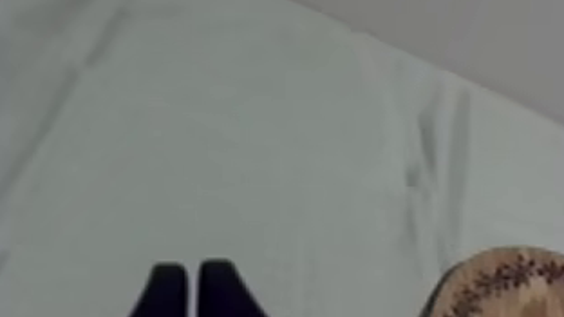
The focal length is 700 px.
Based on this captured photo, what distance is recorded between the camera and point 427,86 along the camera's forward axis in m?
0.663

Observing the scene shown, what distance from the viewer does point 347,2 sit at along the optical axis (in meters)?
0.686

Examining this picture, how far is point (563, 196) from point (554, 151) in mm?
73

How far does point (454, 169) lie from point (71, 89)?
316mm

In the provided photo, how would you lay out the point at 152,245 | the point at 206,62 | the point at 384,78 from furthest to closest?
1. the point at 384,78
2. the point at 206,62
3. the point at 152,245

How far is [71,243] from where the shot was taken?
0.357 m

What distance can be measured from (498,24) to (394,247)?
33.3 cm

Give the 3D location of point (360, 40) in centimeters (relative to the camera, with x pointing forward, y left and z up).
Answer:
(67.7, -7.8, 11.4)

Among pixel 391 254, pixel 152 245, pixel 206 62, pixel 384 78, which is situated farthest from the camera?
pixel 384 78

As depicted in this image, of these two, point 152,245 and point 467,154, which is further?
point 467,154

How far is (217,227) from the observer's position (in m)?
0.412

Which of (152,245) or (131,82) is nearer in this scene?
(152,245)

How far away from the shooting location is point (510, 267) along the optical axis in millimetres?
494

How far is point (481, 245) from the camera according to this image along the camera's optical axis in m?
0.512

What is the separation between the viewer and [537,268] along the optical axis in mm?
508

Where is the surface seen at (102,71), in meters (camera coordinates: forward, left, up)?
(0.474, 0.125, 0.060)

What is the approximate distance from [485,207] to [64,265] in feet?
1.143

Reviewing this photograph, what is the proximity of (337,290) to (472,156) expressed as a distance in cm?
24.3

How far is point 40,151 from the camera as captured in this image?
39.5 centimetres

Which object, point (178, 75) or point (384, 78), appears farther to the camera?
point (384, 78)

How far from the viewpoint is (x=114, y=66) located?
19.14 inches

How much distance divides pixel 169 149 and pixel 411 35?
347mm

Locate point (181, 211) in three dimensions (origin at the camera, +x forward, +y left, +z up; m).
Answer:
(0.409, 0.059, -0.031)
